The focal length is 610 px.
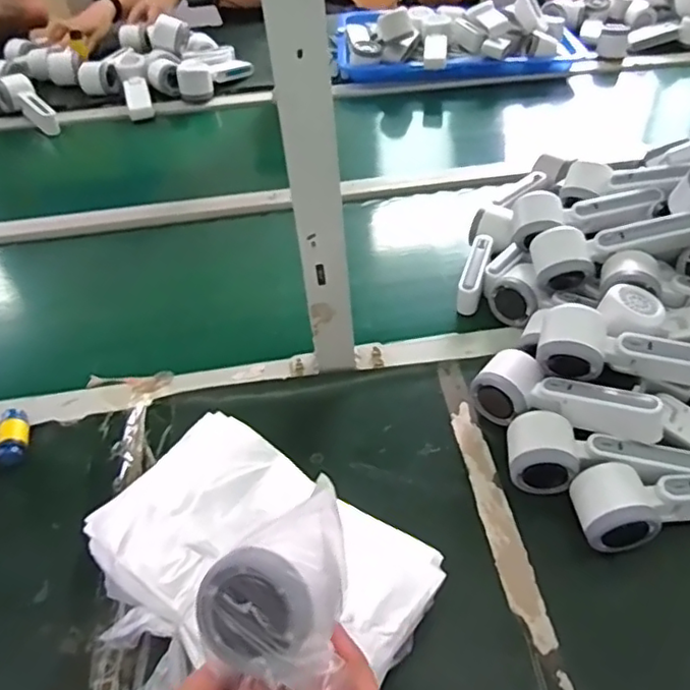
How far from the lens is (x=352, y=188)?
0.895 m

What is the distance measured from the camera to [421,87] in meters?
1.141

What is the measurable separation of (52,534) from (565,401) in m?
0.466

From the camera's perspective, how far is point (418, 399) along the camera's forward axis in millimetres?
613

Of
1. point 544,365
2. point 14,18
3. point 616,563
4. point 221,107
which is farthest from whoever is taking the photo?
point 14,18

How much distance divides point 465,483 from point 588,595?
0.433 feet

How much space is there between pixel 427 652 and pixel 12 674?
1.032 ft

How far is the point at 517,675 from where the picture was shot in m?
0.435

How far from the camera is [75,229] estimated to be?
2.944 feet

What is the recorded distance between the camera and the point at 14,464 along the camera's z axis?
1.973 feet

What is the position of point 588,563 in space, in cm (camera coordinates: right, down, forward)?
(20.3, 18.1, 50.4)

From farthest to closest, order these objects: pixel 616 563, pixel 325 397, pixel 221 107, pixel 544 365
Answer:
pixel 221 107
pixel 325 397
pixel 544 365
pixel 616 563

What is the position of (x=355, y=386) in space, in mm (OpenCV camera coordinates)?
(12, 41, 622)

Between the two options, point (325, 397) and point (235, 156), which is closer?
point (325, 397)

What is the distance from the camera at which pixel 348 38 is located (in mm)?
1180

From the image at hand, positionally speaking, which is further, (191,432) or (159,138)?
(159,138)

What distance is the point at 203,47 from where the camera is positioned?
46.91 inches

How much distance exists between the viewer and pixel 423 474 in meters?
0.562

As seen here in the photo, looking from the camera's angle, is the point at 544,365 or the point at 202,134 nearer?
the point at 544,365

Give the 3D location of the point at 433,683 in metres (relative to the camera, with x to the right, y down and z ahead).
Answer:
(0.063, 0.239, 0.439)

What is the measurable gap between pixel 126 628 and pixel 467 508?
28.0 centimetres

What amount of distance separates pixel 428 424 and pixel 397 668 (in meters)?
0.218

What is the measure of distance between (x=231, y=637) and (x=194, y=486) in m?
0.212
